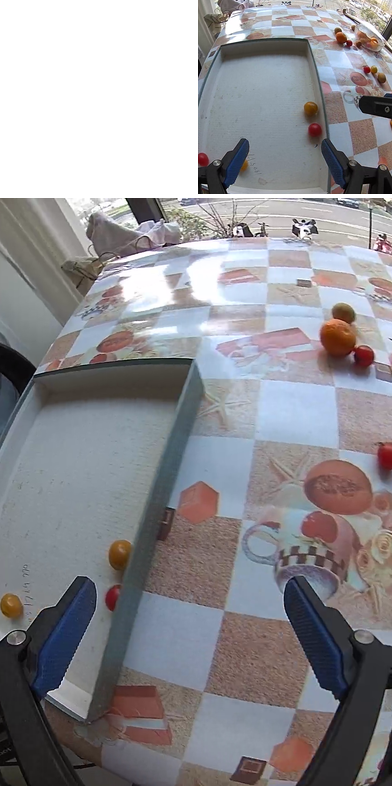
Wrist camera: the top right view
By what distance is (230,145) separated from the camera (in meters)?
0.145

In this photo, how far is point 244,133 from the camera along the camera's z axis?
0.519 feet

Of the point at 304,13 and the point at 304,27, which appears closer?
the point at 304,27

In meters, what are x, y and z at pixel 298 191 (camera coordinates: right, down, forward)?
(0.008, 0.135, 0.122)

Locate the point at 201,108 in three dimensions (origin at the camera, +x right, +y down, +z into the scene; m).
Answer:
(-0.166, 0.016, 0.151)

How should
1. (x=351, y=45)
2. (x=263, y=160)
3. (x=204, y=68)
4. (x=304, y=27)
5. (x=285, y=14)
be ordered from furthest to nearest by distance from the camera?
(x=285, y=14) → (x=304, y=27) → (x=351, y=45) → (x=204, y=68) → (x=263, y=160)

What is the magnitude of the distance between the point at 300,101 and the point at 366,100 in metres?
0.113

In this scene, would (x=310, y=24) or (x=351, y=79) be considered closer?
(x=351, y=79)

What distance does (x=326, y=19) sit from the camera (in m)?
0.391

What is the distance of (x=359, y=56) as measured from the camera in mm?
289

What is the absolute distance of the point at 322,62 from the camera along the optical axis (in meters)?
0.252

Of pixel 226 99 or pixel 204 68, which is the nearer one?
pixel 226 99

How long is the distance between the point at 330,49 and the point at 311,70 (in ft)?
0.380

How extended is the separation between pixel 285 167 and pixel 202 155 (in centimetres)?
13.8

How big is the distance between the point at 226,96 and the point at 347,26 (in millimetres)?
520

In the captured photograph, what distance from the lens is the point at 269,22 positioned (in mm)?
334

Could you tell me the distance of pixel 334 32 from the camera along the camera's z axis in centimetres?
33.5

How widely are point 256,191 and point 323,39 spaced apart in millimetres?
385

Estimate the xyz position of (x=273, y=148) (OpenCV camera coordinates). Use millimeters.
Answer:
(-31, 76, 153)

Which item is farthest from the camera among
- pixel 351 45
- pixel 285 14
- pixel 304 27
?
pixel 285 14

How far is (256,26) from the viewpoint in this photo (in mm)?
318

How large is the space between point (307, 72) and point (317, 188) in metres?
0.213

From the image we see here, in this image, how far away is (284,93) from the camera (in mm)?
199
